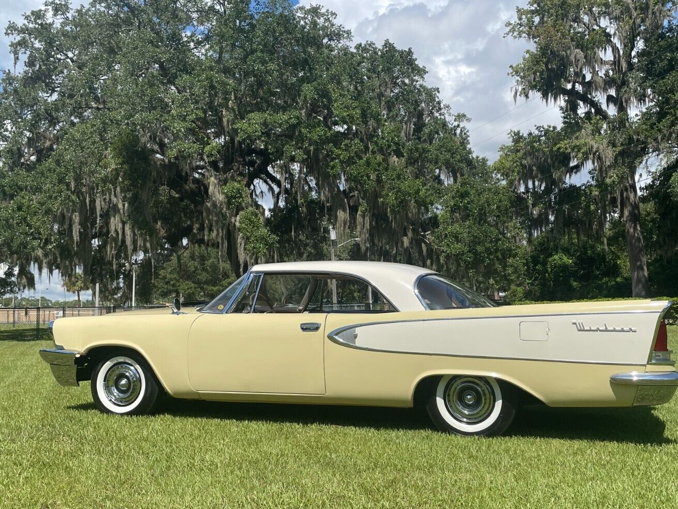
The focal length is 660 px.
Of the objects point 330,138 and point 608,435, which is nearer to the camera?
point 608,435

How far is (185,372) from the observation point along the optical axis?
604cm

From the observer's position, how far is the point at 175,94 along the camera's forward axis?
2261 cm

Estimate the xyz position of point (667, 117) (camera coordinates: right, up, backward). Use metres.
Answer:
(12.60, 5.26, -24.95)

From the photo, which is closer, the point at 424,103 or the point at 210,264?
the point at 424,103

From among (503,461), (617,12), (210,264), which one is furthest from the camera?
(210,264)

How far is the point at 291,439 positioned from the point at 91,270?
22.2 m

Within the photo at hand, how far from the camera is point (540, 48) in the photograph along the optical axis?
1125 inches

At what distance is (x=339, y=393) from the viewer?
549 cm

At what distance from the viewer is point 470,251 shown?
30931 millimetres

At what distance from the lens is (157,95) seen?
22.1m

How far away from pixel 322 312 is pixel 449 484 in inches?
92.6

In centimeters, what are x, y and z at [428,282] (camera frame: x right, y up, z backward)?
(78, -25, -574)

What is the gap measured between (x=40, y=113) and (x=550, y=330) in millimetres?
25620

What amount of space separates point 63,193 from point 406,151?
44.1 feet

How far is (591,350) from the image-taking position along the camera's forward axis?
4806 millimetres

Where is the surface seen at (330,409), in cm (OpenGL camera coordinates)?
(-8, -157, -667)

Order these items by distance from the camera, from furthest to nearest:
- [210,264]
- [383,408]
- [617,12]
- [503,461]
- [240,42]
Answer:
[210,264]
[617,12]
[240,42]
[383,408]
[503,461]

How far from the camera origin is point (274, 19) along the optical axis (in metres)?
23.3

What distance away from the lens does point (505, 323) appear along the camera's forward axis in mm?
5050

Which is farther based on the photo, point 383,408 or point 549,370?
point 383,408

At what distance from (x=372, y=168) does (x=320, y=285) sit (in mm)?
18246

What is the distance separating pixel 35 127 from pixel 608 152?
74.6 feet
